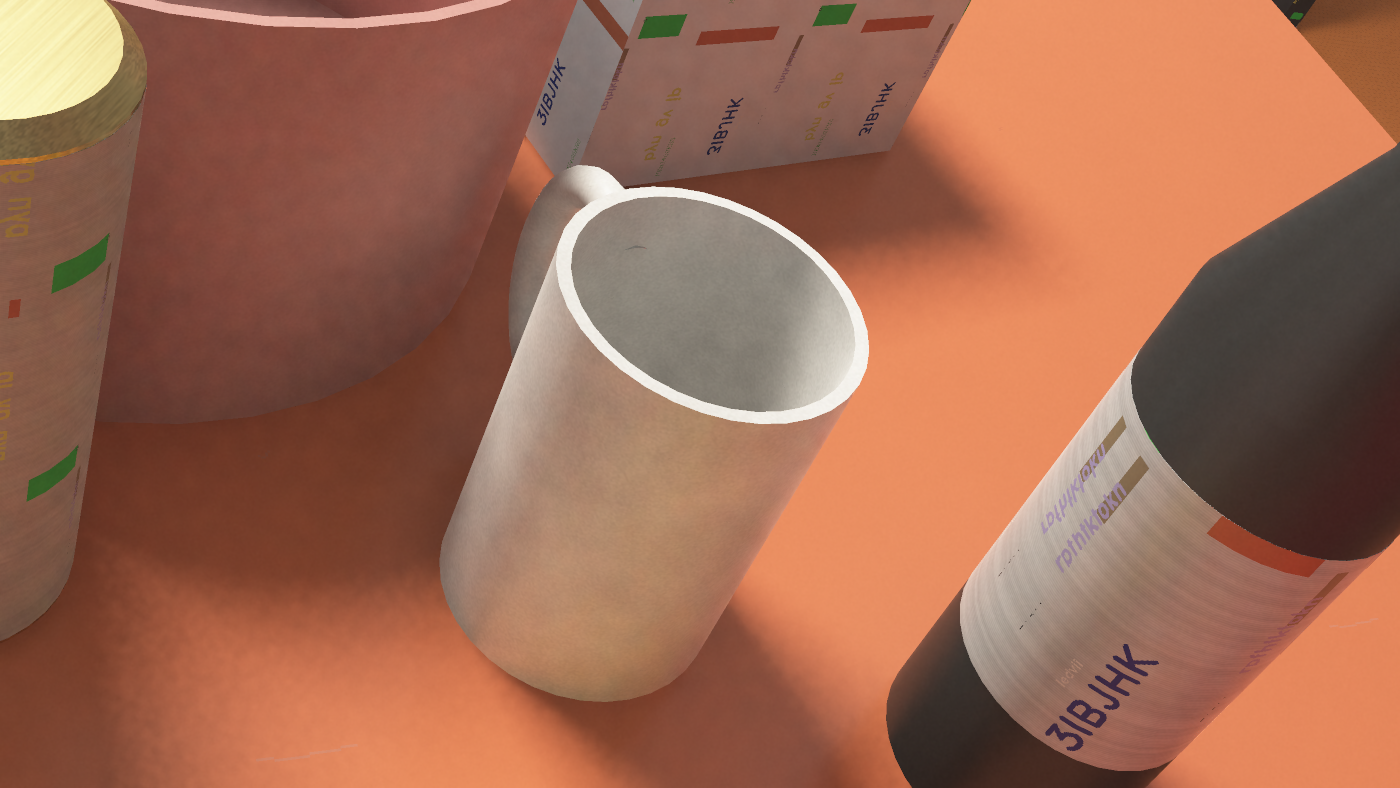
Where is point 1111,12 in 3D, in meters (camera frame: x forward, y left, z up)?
(0.707, -0.174, 0.161)

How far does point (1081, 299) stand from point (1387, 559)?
124 mm

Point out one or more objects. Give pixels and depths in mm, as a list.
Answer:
- mug (626,463): 321 mm

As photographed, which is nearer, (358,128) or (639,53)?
(358,128)

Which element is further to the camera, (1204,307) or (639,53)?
(639,53)

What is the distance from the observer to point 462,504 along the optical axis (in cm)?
37.1

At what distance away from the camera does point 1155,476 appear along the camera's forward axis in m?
0.316

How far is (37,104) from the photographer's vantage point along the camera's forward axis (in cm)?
24.5

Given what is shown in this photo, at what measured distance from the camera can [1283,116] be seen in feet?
2.284

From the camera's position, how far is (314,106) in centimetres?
32.9

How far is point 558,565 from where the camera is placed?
345 millimetres

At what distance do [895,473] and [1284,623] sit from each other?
150mm

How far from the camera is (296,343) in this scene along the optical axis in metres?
0.383

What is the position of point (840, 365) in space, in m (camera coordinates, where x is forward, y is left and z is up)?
(0.344, -0.029, 0.006)

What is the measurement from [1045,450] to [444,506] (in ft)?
0.613

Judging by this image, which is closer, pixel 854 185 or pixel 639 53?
pixel 639 53

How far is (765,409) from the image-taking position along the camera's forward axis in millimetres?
375

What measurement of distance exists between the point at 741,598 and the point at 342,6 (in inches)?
8.93
